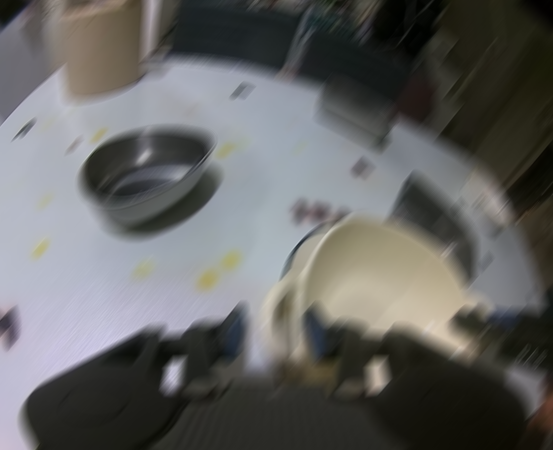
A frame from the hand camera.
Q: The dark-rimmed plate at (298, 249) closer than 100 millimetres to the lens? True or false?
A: False.
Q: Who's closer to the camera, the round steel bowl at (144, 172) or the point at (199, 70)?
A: The round steel bowl at (144, 172).
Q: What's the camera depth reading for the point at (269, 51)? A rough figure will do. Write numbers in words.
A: Six hundred forty-eight millimetres.
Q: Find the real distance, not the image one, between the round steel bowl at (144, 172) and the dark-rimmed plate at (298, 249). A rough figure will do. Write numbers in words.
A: One hundred sixty-seven millimetres.
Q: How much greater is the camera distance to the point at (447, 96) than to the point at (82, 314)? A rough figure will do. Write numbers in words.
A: One thousand four hundred thirty-three millimetres.
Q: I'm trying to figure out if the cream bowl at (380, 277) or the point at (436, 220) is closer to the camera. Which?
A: The cream bowl at (380, 277).
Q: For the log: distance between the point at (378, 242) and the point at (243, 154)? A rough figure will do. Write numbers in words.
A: One hundred eighty-one millimetres.
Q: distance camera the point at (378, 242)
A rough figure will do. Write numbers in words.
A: Two hundred fourteen millimetres.
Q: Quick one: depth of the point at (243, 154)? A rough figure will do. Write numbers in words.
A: Two hundred eighty-six millimetres.
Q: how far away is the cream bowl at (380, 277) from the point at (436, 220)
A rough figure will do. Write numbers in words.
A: One hundred eighty-one millimetres.
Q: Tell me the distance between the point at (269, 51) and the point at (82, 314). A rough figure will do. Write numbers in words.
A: Eight hundred sixty-six millimetres.
